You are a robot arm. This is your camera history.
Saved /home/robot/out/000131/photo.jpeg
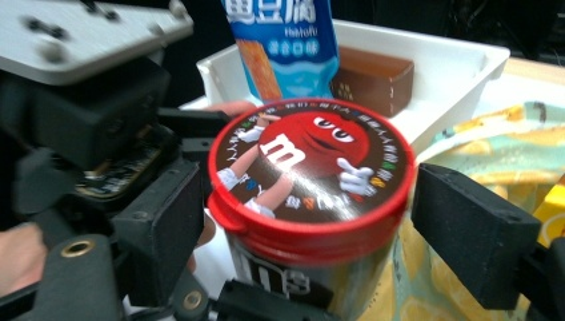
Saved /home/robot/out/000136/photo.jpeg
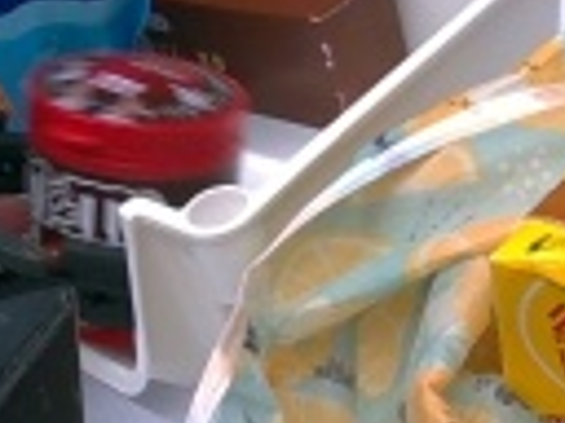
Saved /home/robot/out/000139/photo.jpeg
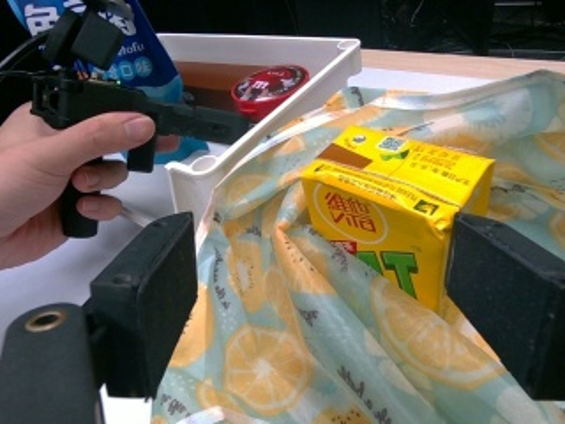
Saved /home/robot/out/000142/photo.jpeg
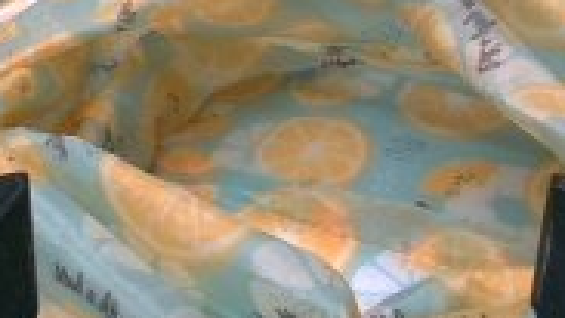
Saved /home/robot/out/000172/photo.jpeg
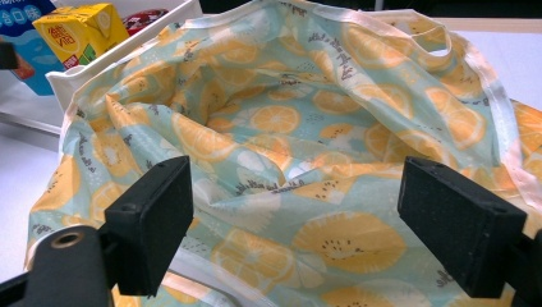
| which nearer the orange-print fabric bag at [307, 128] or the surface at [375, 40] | surface at [375, 40] |
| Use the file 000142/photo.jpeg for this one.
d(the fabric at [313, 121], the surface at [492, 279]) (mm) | 155 |
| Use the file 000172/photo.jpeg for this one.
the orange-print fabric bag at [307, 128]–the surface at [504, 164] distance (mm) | 159 |
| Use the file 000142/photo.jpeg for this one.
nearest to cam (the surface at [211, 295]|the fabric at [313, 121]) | surface at [211, 295] |
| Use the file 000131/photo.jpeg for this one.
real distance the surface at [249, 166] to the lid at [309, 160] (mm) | 20 |
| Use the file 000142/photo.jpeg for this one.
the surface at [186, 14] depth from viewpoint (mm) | 243 |
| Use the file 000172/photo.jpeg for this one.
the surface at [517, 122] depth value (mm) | 138 |
